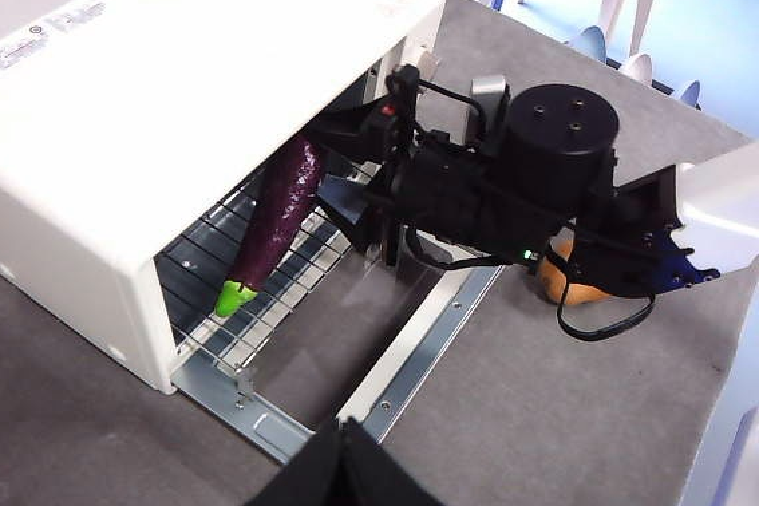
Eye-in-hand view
The eggplant: how wide?
A) 73 millimetres
B) 37 millimetres
C) 9 millimetres
D) 18 millimetres
Answer: B
Check the length of the eggplant.
A) 132 millimetres
B) 291 millimetres
Answer: A
What's the range from the camera to the eggplant?
A) 656 millimetres
B) 928 millimetres
C) 464 millimetres
Answer: C
